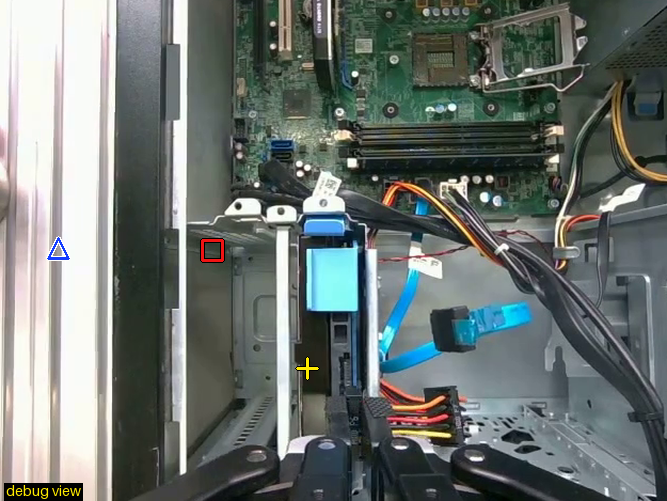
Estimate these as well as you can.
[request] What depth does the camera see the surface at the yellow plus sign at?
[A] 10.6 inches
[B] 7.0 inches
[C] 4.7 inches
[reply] B
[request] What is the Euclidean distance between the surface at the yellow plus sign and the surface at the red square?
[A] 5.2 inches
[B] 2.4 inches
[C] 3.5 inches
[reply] A
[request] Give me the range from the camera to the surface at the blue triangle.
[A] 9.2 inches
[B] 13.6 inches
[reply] B
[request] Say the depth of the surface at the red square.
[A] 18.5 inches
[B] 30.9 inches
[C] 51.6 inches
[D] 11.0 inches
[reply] D
